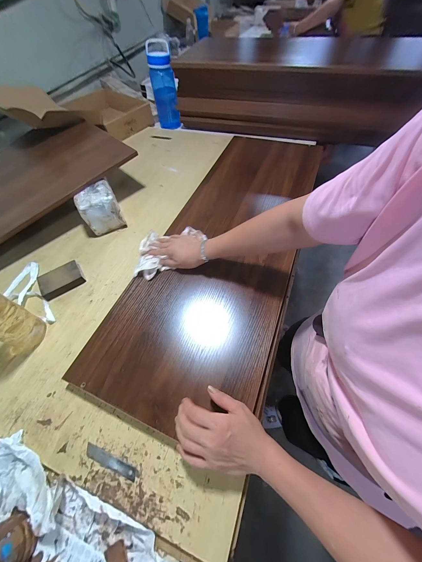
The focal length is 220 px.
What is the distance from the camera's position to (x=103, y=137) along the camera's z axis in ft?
2.343

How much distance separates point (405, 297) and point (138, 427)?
1.460 feet

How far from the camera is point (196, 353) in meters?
0.441

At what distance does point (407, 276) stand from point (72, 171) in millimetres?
854

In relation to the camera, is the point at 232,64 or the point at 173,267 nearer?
the point at 173,267

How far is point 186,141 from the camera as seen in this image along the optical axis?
954mm

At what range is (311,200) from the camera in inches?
11.79

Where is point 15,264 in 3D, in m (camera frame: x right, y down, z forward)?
(-0.550, -0.047, 0.630)

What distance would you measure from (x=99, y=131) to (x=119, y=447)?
2.881 feet

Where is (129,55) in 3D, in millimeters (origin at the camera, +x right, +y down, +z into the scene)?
(-486, -1344, 1295)

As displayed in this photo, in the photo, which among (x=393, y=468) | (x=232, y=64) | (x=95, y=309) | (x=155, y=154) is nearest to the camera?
(x=393, y=468)

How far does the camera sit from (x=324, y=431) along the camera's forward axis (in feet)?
1.239

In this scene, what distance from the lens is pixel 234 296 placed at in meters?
0.498

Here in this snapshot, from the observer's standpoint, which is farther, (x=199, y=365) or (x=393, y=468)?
(x=199, y=365)

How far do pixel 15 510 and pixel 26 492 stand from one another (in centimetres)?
3.0

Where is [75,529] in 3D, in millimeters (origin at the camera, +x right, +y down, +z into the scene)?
(-208, 383, 353)

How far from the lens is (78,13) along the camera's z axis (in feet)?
3.511

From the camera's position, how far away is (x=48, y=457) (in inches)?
15.44

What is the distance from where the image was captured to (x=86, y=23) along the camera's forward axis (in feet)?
3.628

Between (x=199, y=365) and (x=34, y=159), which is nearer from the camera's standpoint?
(x=199, y=365)

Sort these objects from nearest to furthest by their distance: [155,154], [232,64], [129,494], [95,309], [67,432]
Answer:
[129,494], [67,432], [95,309], [232,64], [155,154]

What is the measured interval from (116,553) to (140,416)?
172 millimetres
